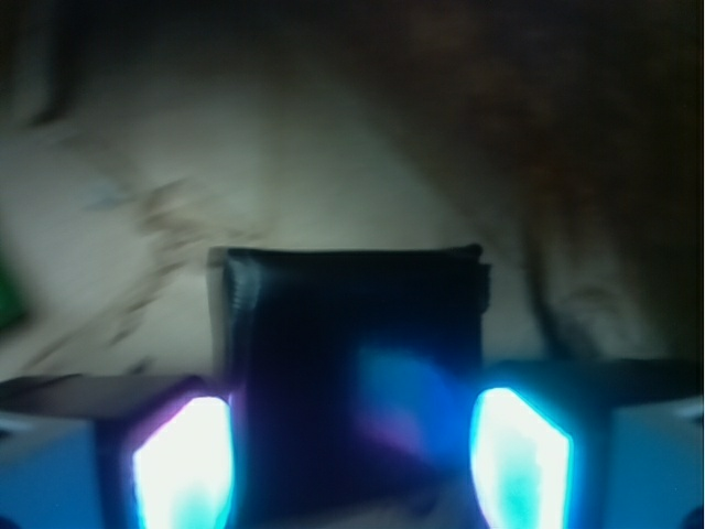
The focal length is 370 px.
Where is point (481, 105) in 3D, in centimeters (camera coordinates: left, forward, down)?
(-4.1, 9.8, -4.5)

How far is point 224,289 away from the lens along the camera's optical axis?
8.7 cm

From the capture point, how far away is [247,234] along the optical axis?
0.089 meters

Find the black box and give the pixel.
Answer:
(354,364)

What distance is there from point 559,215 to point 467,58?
5.0cm

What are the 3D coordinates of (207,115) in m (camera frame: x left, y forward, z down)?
(0.032, 0.090, -0.039)

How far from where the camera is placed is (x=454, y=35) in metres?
0.094

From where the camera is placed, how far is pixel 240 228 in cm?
8.9

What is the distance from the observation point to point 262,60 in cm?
9.2

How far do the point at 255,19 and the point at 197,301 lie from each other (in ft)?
0.243

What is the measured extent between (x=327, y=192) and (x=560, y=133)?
69 mm

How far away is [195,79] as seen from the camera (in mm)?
90

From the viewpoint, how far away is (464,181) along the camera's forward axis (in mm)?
98

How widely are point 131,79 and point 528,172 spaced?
0.107m

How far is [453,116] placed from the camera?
3.85 inches
